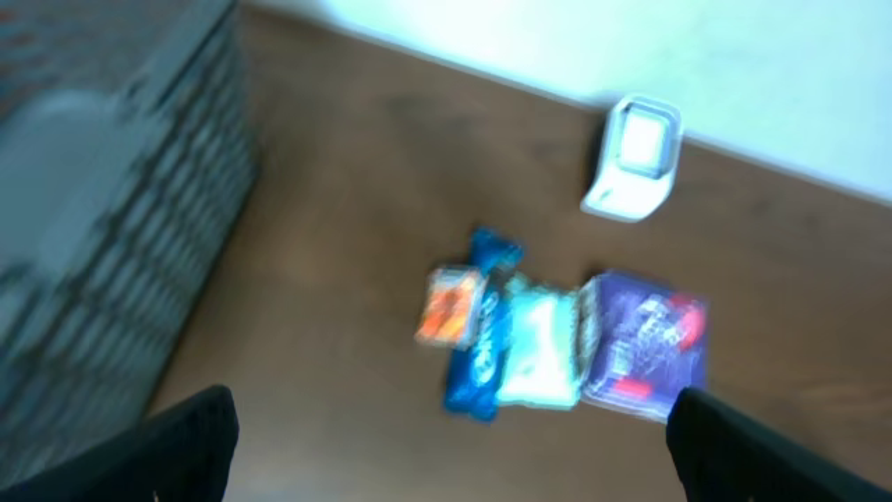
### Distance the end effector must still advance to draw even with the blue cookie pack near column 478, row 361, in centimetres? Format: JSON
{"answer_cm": 28}

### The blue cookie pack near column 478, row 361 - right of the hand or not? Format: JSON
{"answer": true}

